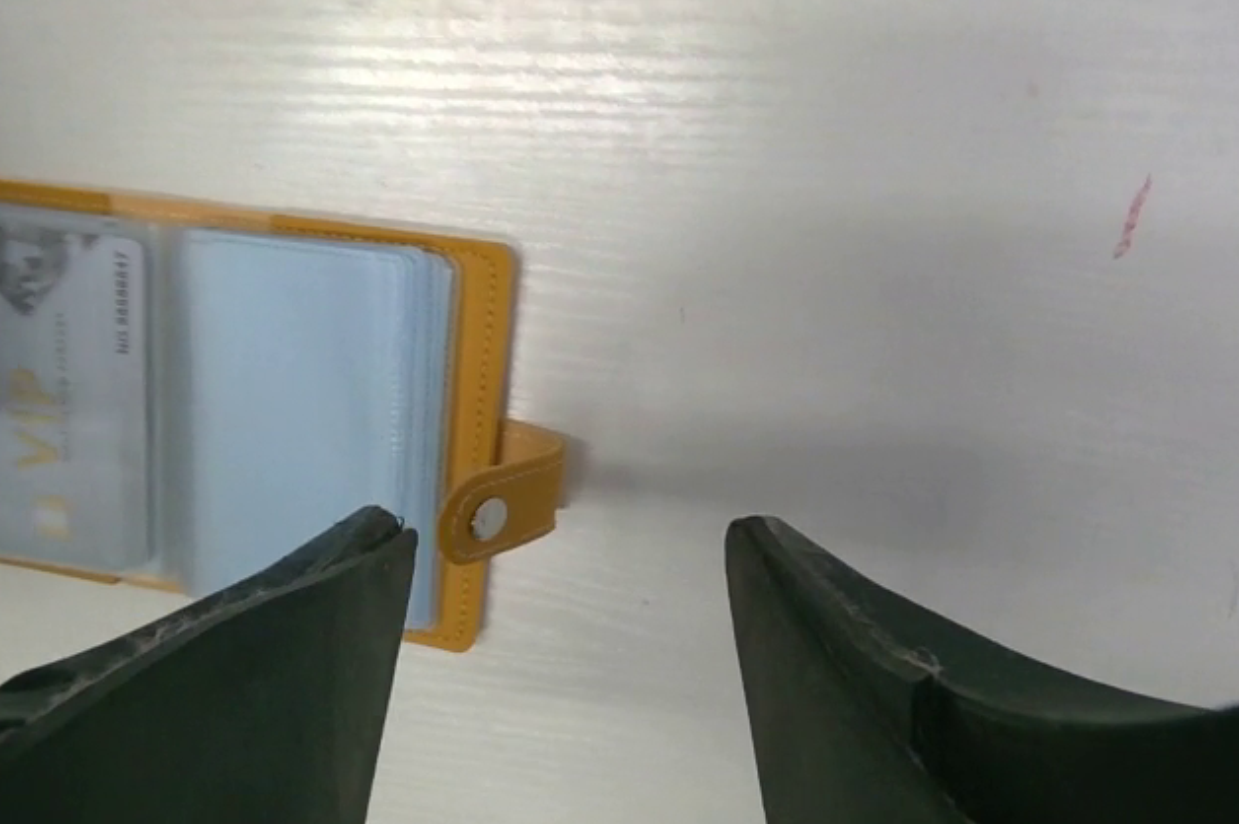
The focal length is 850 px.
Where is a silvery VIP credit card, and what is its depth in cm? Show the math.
Position in the image: (36, 274)
Endpoints: (35, 209), (37, 561)
Apparent size = √((37 - 35)² + (561 - 209)²) = 352 px
Actual size ≈ 9.3 cm
Depth = focal length × actual size / apparent size = 850 × 9.3 / 352 = 22.5 cm
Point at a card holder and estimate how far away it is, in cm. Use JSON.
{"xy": [206, 371], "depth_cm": 20.5}
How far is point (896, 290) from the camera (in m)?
0.187
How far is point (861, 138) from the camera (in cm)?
18.0
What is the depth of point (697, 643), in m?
0.216
